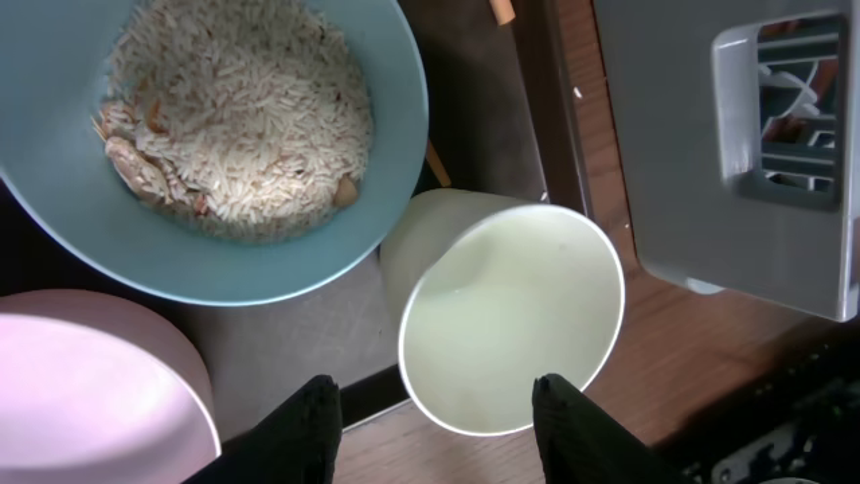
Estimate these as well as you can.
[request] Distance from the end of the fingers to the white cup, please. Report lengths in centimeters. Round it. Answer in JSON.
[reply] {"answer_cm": 10}
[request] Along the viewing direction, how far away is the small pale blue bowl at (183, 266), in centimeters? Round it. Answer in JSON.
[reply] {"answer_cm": 14}
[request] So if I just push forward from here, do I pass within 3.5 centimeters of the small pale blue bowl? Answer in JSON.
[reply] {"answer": false}
